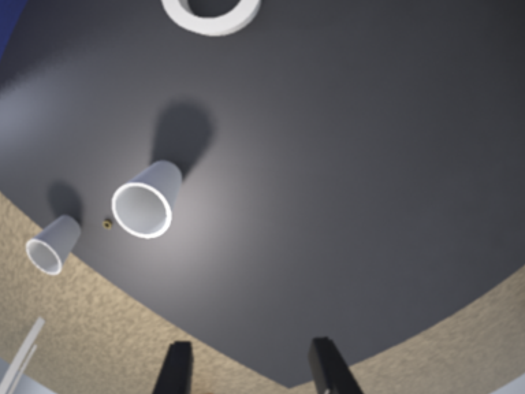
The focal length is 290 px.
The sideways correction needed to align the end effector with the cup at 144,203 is 13.1 centimeters to the left.
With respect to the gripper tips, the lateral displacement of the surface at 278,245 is 7.7 centimeters to the right.
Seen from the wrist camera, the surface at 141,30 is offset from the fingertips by 12.2 centimeters to the left.
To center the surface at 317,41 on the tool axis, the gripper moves 10.5 centimeters to the right and 17.4 centimeters up.
